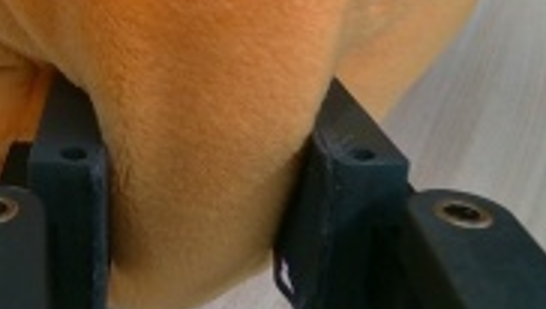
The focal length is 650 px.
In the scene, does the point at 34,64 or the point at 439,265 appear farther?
the point at 34,64

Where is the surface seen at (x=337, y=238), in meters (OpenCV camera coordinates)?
(0.007, 0.009, 0.080)

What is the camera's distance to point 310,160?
0.084 m

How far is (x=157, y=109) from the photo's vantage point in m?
0.075

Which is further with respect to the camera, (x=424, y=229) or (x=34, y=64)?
(x=34, y=64)

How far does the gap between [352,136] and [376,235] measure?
0.012 meters

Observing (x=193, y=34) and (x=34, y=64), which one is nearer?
(x=193, y=34)

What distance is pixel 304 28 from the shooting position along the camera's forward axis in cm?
7.3

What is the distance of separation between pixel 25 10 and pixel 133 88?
0.054 feet

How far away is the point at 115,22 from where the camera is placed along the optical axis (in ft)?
0.227

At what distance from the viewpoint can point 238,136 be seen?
0.078 meters

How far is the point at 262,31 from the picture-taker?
0.072m

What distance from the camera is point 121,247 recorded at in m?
0.087

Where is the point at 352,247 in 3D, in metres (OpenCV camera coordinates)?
(0.009, 0.011, 0.081)

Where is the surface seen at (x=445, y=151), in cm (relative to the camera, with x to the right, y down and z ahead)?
(4.8, -0.2, 20.5)

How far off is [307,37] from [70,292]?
0.041 metres

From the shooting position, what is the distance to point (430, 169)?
0.650 feet

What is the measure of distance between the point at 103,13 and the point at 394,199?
0.039 metres

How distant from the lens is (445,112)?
0.214m

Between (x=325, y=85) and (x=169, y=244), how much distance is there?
2.9 centimetres
